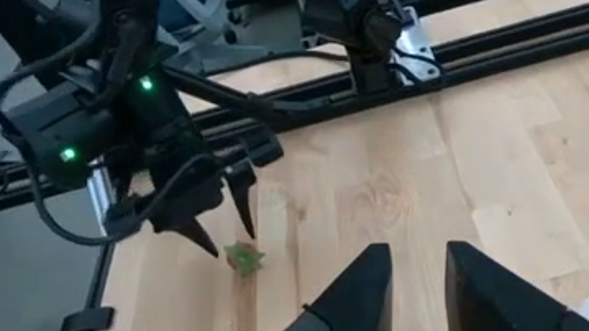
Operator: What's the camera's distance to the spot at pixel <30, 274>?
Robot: Maybe 205.1 centimeters.
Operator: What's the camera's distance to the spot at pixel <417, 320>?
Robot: Maybe 47.4 centimeters.
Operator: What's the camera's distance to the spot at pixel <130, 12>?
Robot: Maybe 43.2 centimeters.
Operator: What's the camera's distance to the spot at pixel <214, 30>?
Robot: Maybe 223.9 centimeters.
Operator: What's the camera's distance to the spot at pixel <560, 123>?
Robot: Maybe 57.9 centimeters.
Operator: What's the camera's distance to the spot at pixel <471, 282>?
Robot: Maybe 8.2 centimeters.
